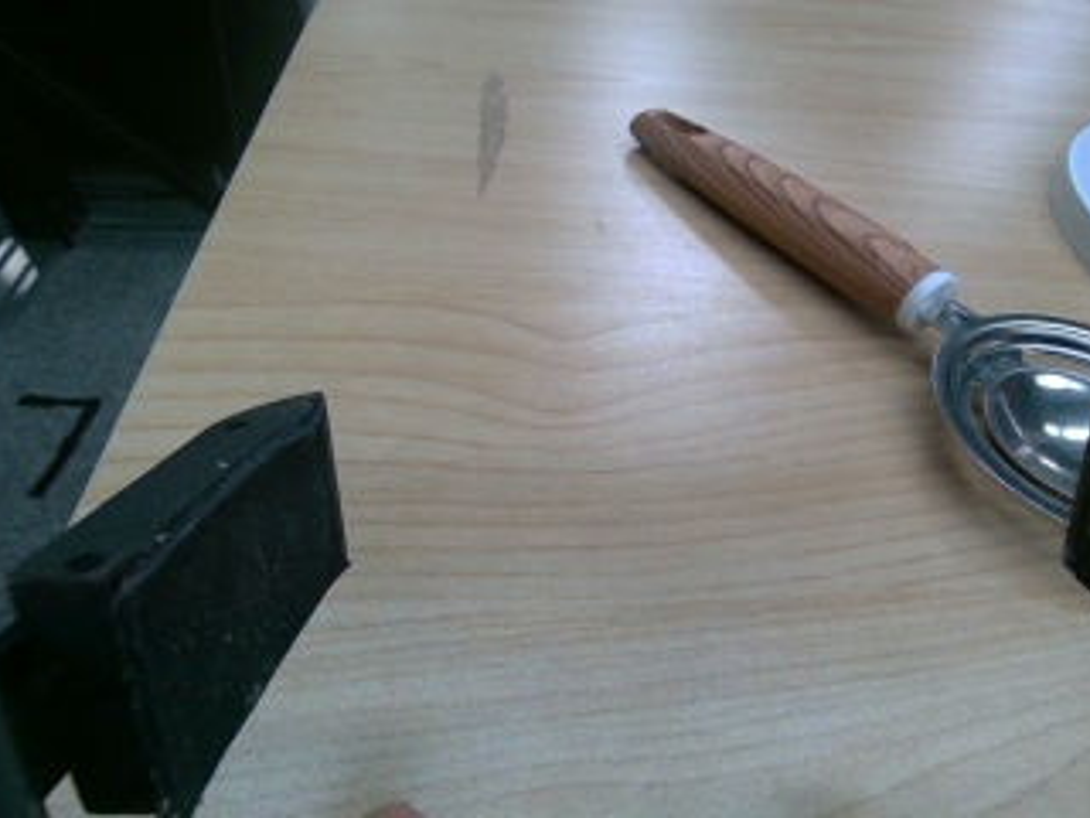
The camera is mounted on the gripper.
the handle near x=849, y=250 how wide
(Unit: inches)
Around 0.7 in
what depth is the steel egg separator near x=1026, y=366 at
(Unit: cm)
Around 17.7 cm
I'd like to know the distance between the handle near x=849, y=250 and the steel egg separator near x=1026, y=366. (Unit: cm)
Around 5.2 cm
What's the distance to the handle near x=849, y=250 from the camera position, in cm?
Around 19.4 cm
